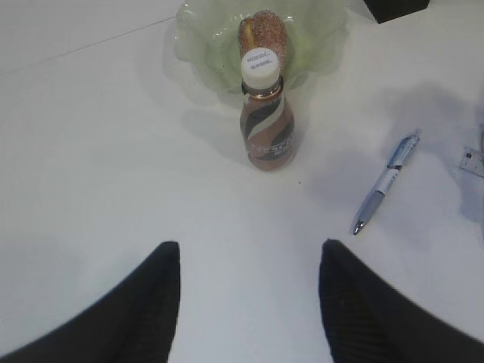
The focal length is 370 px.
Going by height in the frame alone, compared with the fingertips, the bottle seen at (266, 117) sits higher.
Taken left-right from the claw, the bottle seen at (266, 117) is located 1.8 cm right.
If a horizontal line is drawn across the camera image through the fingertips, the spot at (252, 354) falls below it.
